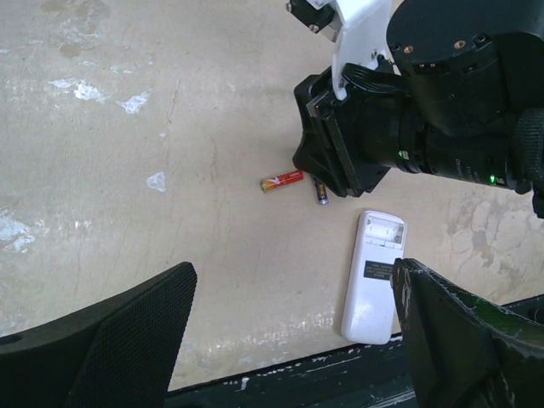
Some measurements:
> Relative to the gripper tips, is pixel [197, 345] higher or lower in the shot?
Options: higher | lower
lower
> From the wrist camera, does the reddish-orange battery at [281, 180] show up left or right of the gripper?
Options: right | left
left
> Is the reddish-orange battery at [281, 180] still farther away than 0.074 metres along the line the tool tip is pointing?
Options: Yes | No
Yes
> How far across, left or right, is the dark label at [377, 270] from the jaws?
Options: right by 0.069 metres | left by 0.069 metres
right by 0.069 metres
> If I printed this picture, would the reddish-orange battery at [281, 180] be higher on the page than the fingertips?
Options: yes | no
yes
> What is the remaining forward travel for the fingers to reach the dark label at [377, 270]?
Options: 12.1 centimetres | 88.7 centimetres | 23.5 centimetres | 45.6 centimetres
12.1 centimetres
